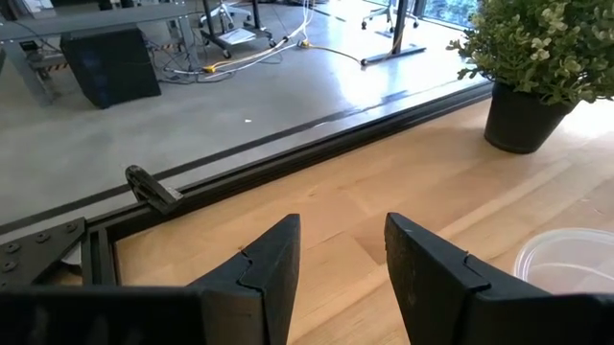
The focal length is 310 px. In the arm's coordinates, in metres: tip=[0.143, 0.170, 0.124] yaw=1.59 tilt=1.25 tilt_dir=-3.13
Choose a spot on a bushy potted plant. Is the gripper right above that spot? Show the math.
Bushy potted plant: at (537, 57)
Spot straight below the gripper: below the image
Gap right in the image ≈ 0.187 m
Gap up in the image ≈ 0.198 m
Image right, in the arm's axes = (cos(yaw), sin(yaw)) = (cos(1.59), sin(1.59)) = (-0.019, 1.000)
Image up, in the arm's axes = (-sin(yaw), cos(yaw)) = (-1.000, -0.019)
Move = gap right * image right + gap up * image up = 0.187 * (-0.019, 1.000) + 0.198 * (-1.000, -0.019) = (-0.202, 0.183) m
New position = tip + move = (0.143, 0.170) + (-0.202, 0.183) = (-0.059, 0.353) m
Length of the move = sqrt((-0.202)^2 + 0.183^2) = 0.273 m
Lined up (within 0.02 m)? 0.273 >= 0.02, so no
